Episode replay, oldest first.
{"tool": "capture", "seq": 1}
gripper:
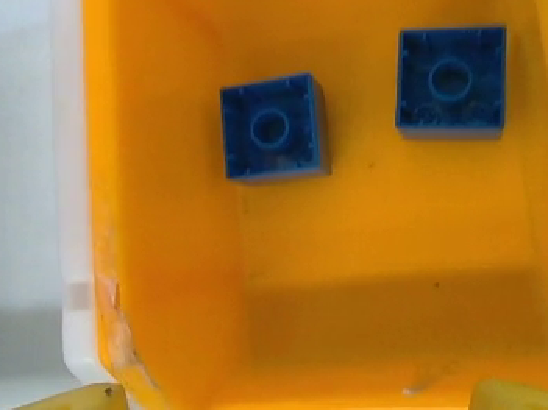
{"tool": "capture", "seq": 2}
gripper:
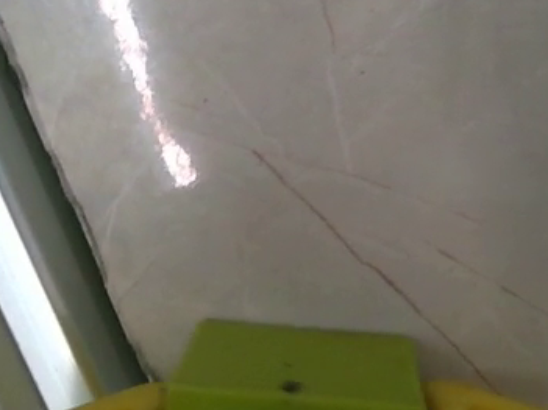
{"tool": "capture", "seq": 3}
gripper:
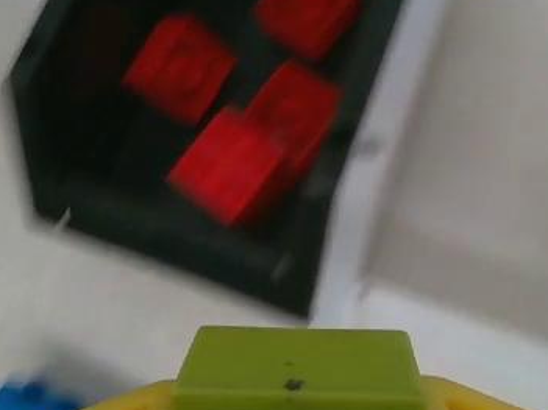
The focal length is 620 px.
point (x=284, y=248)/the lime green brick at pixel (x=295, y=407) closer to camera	the lime green brick at pixel (x=295, y=407)
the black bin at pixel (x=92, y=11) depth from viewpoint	8.9 in
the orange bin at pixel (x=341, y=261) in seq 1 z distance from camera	8.4 in
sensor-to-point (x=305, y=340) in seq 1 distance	8.5 in
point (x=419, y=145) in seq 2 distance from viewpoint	3.3 in
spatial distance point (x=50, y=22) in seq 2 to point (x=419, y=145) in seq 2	2.1 in
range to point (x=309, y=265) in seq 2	3.5 in
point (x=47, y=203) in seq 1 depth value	10.0 in
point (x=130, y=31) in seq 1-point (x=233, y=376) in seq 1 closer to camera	point (x=130, y=31) in seq 1
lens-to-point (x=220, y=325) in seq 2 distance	3.6 in
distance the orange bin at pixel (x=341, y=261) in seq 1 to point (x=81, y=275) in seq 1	3.6 in
